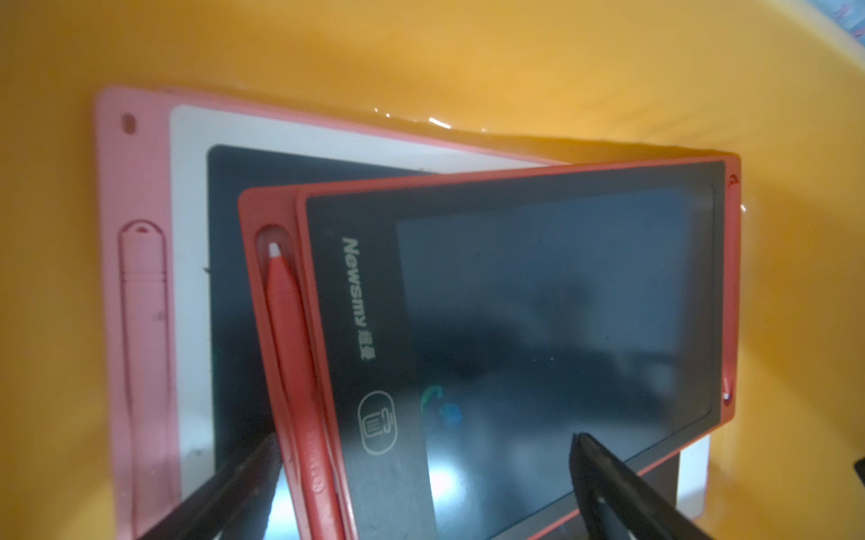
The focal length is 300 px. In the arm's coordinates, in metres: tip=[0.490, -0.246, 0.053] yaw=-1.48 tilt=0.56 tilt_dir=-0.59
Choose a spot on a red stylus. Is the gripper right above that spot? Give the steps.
Red stylus: at (284, 291)
Spot straight below the gripper: (419, 434)
Offset right in the picture ≈ -0.040 m
Offset up in the picture ≈ 0.046 m
Picture right, in the arm's axes = (cos(yaw), sin(yaw)) = (cos(-1.48), sin(-1.48)) = (0.091, -0.996)
Picture up, in the arm's axes = (-sin(yaw), cos(yaw)) = (0.996, 0.091)
Move = offset right × picture right + offset up × picture up = -0.040 × (0.091, -0.996) + 0.046 × (0.996, 0.091) = (0.042, 0.044) m
Goal = tip + move = (0.490, -0.246) + (0.042, 0.044) = (0.532, -0.202) m
Length of the move = √(0.042² + 0.044²) = 0.061 m
Lined up (within 0.02 m)? 0.061 ≥ 0.02, so no
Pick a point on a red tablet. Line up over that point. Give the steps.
Red tablet: at (484, 313)
Spot straight below the gripper: (419, 434)
Offset right in the picture ≈ 0.027 m
Offset up in the picture ≈ 0.036 m
Picture right, in the arm's axes = (cos(yaw), sin(yaw)) = (cos(-1.48), sin(-1.48)) = (0.091, -0.996)
Picture up, in the arm's axes = (-sin(yaw), cos(yaw)) = (0.996, 0.091)
Move = offset right × picture right + offset up × picture up = 0.027 × (0.091, -0.996) + 0.036 × (0.996, 0.091) = (0.038, -0.024) m
Goal = tip + move = (0.490, -0.246) + (0.038, -0.024) = (0.528, -0.270) m
Length of the move = √(0.038² + (-0.024)²) = 0.045 m
Already lined up (within 0.02 m)? 0.045 ≥ 0.02, so no
